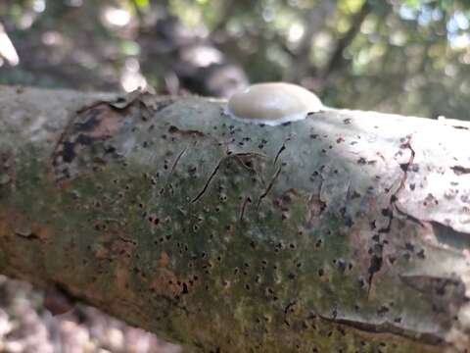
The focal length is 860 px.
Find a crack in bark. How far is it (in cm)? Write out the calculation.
Position in the image: (391, 216)
Endpoints: (367, 296), (410, 135)
Span in the image = sqrt((410 - 367)^2 + (296 - 135)^2) = 167 px
Actual span ≈ 4.6 cm
Distance = focal length * actual span / span in the image = 860 * 4.6 / 167 = 23.7 cm
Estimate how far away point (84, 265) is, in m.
0.283
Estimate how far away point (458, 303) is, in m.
0.225
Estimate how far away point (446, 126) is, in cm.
25.8
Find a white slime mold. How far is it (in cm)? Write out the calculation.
Position in the image: (273, 104)
Endpoints: (227, 107), (320, 101)
Span in the image = sqrt((320 - 227)^2 + (107 - 101)^2) = 93 px
Actual span ≈ 3.0 cm
Distance = focal length * actual span / span in the image = 860 * 3.0 / 93 = 27.7 cm
